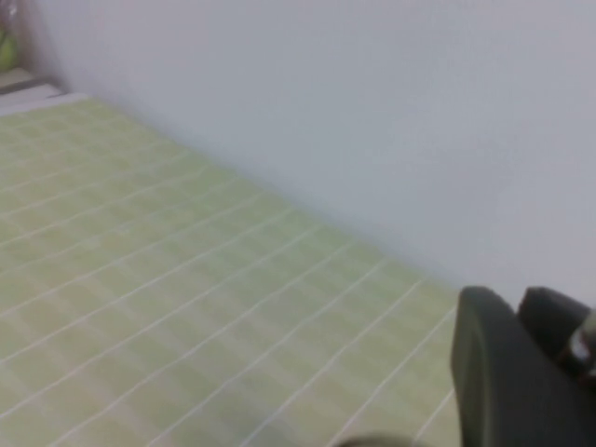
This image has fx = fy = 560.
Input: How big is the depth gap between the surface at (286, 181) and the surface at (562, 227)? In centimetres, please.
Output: about 21.2 cm
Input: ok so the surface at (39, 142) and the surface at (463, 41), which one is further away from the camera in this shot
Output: the surface at (39, 142)
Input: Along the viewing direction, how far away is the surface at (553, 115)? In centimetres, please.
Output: about 48.8 cm
